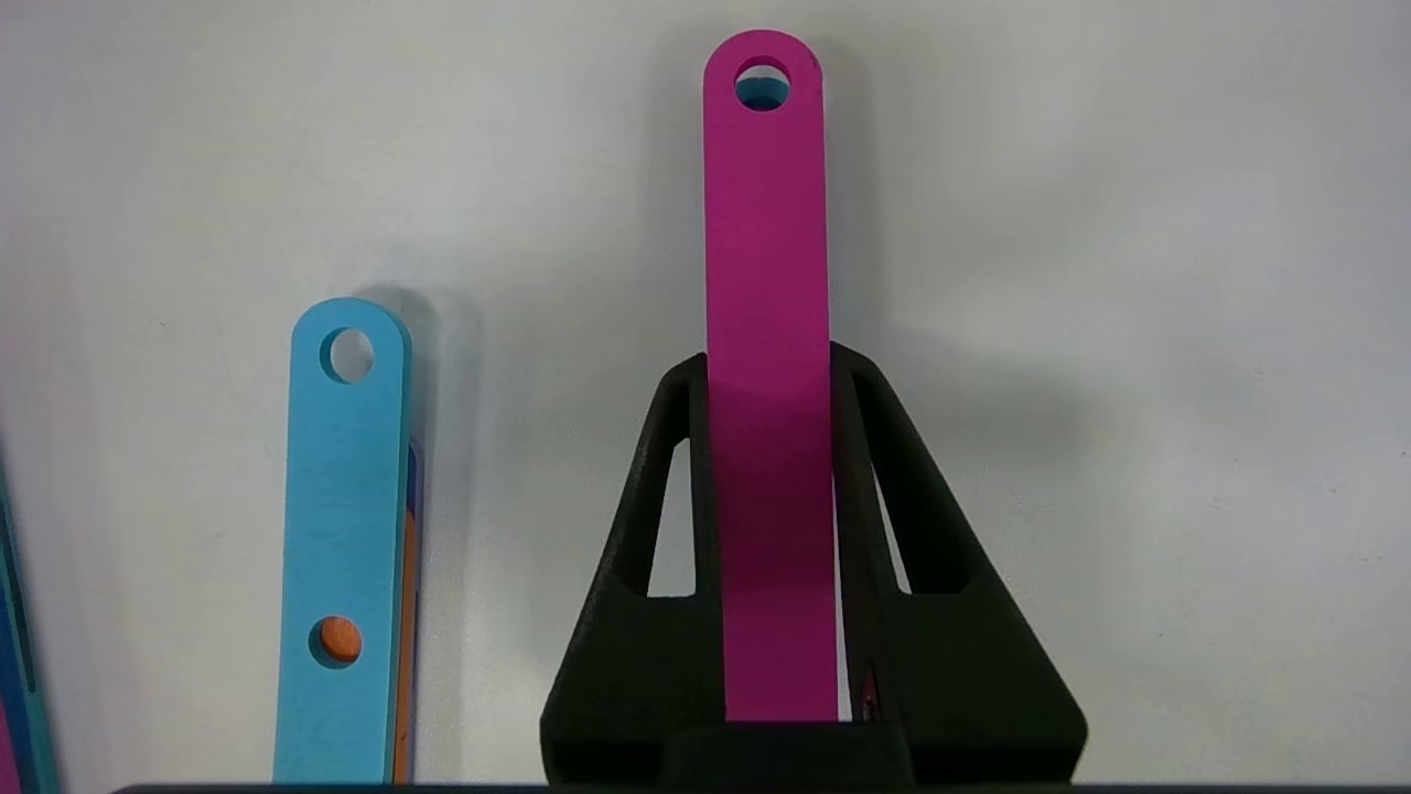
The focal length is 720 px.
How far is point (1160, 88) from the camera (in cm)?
12.7
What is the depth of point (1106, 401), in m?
0.13
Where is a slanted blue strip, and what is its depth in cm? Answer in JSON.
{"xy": [345, 481], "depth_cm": 12.3}
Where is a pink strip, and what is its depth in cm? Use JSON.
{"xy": [766, 211], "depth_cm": 11.4}
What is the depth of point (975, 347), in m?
0.13
